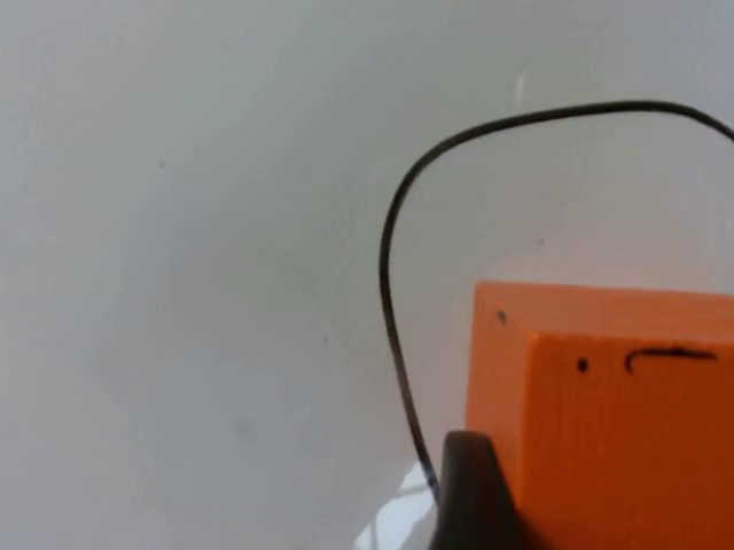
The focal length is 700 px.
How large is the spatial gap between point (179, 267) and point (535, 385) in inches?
3.29

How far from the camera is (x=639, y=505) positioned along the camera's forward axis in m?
0.089

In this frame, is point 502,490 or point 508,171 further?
point 508,171

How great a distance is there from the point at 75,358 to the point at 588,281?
0.351ft

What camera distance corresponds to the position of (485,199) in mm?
138

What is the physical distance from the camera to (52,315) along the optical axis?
147mm

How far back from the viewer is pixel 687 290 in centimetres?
13.8

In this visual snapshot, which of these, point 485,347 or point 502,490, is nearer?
point 502,490

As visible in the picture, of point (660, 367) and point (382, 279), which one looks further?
point (382, 279)

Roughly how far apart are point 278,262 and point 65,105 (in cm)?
5.2

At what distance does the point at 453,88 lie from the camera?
0.447 feet

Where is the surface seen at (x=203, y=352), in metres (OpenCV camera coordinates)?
(-0.034, 0.012, 0.146)

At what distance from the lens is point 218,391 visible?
147 mm

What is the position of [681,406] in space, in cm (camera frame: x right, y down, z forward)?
(3.9, 1.4, 8.7)

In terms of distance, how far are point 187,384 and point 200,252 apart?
2.8 cm

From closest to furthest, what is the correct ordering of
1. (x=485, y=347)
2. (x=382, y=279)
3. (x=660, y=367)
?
1. (x=660, y=367)
2. (x=485, y=347)
3. (x=382, y=279)

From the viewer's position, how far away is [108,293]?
5.74 inches

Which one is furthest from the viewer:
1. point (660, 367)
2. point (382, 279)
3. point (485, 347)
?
point (382, 279)

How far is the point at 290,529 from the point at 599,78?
11.1 centimetres

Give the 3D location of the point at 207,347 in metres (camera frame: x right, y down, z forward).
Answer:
(-0.033, 0.011, 0.146)

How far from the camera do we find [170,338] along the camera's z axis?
14.6 centimetres

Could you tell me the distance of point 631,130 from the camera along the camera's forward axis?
135 mm

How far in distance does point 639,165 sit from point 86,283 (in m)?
0.113
